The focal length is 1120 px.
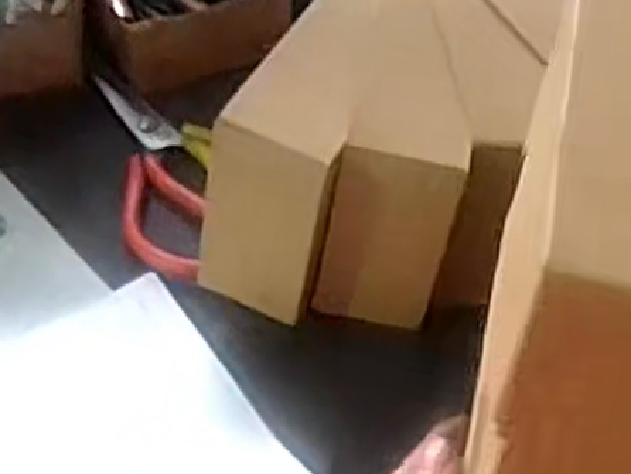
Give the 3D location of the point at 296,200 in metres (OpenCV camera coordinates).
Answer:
(-0.009, -0.016, 0.497)

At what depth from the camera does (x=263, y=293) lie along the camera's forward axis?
0.536 meters

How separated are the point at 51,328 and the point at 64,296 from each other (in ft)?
0.069

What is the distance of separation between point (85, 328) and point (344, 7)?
206 millimetres

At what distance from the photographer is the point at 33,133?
858 millimetres

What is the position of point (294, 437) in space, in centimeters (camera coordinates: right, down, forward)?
(-1.0, 9.1, 51.9)

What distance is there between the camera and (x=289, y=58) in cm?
51.0

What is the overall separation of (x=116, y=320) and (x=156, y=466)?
0.289ft

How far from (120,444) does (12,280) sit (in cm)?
12.7

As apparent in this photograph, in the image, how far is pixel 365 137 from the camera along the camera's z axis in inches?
19.36

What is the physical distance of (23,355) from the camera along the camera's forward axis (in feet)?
1.812

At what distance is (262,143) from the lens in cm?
48.7

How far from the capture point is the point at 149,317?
22.37 inches

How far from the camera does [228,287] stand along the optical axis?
54.0 cm

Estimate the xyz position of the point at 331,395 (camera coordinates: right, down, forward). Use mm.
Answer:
(7, 74, 533)

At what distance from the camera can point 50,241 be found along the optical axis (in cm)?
61.6
